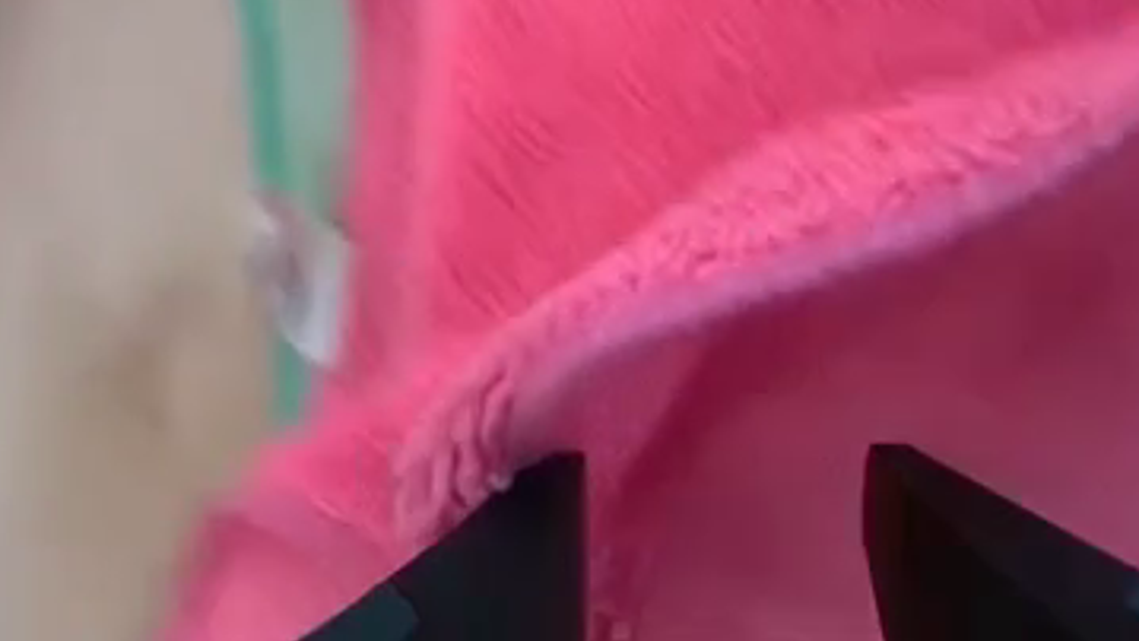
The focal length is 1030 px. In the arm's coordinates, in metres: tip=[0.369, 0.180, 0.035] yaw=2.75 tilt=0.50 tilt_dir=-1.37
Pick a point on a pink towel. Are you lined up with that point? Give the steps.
Pink towel: at (1020, 134)
Going straight down, the gripper lands at: (757, 476)
Error right in the image ≈ 0.031 m
Error up in the image ≈ 0.039 m
Image right, in the arm's axes = (cos(yaw), sin(yaw)) = (cos(2.75), sin(2.75)) = (-0.924, 0.382)
Image up, in the arm's axes = (-sin(yaw), cos(yaw)) = (-0.382, -0.924)
Move = error right × image right + error up × image up = 0.031 × (-0.924, 0.382) + 0.039 × (-0.382, -0.924) = (-0.044, -0.024) m
New position = tip + move = (0.369, 0.180) + (-0.044, -0.024) = (0.325, 0.156) m
Distance to move = √((-0.044)² + (-0.024)²) = 0.050 m
Lined up (within 0.02 m)? 0.050 ≥ 0.02, so no
